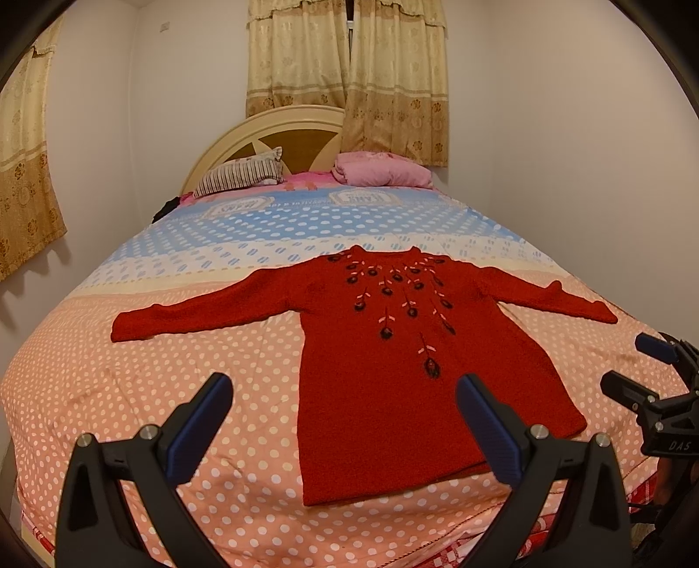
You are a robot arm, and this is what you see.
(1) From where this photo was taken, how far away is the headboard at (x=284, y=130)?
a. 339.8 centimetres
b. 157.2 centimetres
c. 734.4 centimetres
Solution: b.
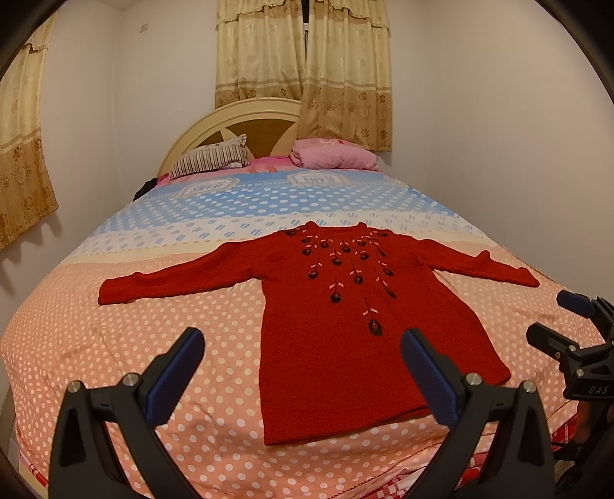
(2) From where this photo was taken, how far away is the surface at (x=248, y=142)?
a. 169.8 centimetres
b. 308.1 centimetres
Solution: a.
